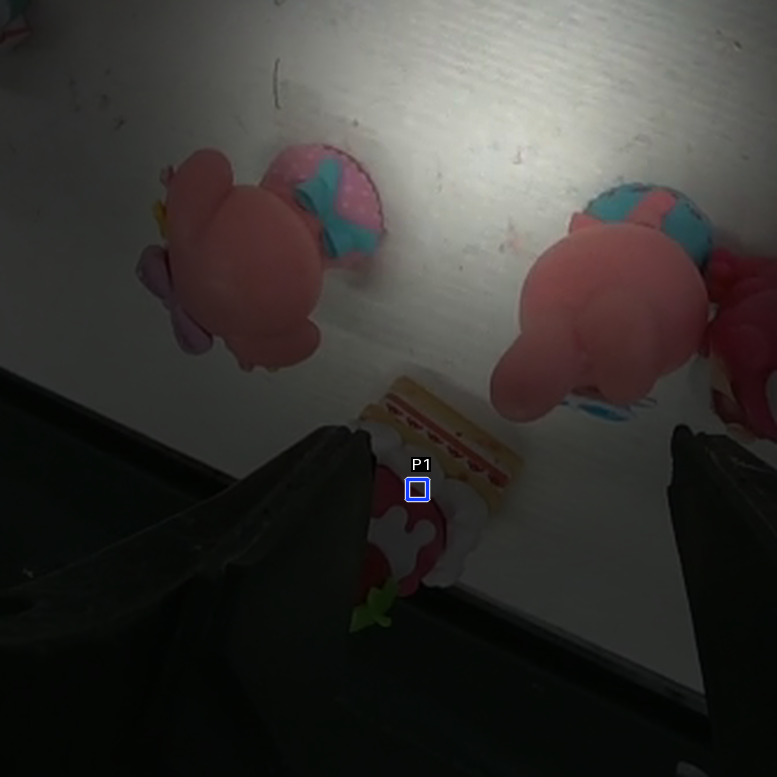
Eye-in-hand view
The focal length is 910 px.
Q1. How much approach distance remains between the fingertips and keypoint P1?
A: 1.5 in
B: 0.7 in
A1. A

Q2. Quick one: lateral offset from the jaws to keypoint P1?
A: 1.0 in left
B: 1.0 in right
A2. A

